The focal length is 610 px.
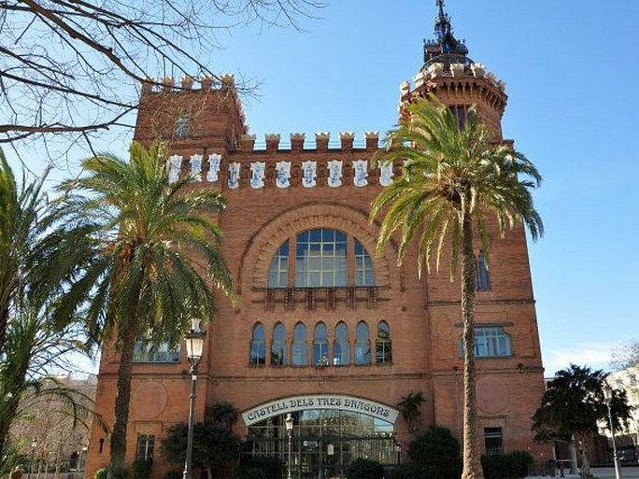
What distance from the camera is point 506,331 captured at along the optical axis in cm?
2688

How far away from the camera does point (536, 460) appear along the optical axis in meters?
24.9

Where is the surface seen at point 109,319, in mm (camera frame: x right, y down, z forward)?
(-5907, 2263, 17167)

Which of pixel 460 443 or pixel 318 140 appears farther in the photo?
pixel 318 140

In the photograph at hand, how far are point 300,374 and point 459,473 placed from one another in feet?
25.8

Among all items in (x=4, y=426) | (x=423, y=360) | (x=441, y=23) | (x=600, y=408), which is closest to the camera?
(x=4, y=426)

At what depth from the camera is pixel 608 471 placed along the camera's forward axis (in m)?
32.9

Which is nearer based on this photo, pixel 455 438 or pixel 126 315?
pixel 126 315

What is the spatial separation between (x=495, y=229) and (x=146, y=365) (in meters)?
17.2

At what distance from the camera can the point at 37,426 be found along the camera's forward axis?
36237 mm

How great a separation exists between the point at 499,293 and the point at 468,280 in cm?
1011

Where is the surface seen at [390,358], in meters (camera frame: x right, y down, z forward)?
(3.16, 5.32, 27.33)

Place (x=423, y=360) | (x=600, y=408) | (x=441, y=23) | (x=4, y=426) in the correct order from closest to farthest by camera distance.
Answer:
(x=4, y=426) → (x=600, y=408) → (x=423, y=360) → (x=441, y=23)

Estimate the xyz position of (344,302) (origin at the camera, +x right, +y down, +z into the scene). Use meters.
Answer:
(1.15, 2.95, 28.30)

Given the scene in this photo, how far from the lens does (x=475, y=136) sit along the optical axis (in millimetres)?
19566

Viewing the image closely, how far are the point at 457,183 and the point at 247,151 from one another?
15.3 m

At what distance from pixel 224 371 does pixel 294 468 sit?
5.19 m

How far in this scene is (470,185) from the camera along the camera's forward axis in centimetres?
1843

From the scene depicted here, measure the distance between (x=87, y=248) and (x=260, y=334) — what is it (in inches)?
515

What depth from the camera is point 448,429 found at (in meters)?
24.6

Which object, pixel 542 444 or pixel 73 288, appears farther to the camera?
pixel 542 444

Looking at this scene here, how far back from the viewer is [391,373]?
2692cm

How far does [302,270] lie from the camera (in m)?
29.3
